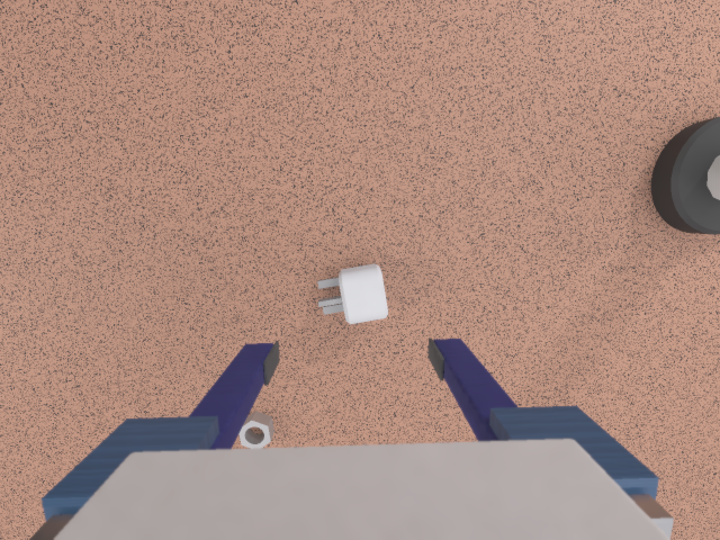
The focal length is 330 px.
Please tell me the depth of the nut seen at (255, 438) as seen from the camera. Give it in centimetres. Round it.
29 cm.

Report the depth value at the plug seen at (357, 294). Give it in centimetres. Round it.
24 cm.

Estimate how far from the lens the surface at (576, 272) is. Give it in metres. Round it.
0.28 m.

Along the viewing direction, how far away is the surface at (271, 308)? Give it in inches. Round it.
11 in.

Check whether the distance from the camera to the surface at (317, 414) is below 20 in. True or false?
True.

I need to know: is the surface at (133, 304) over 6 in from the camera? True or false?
True.

